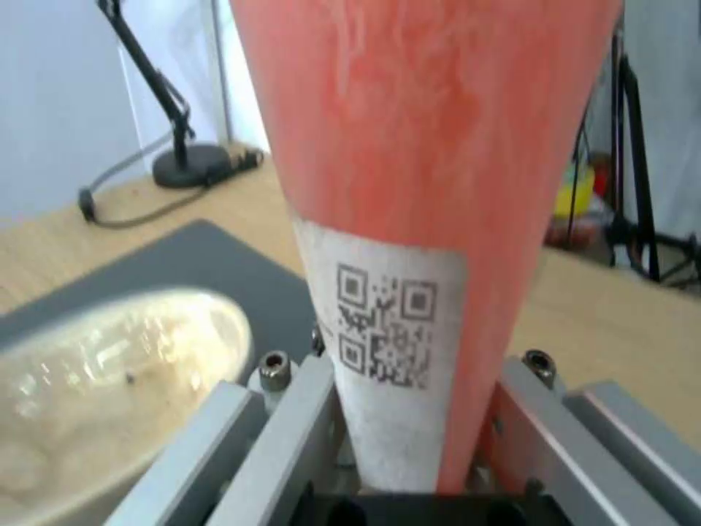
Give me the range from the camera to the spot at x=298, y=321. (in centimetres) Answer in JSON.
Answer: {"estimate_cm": 35.2}
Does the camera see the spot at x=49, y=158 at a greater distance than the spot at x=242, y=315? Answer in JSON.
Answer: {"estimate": true}
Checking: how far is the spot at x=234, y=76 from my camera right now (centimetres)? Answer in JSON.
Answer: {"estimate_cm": 74.5}
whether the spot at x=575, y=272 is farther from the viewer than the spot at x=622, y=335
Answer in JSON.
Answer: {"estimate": true}
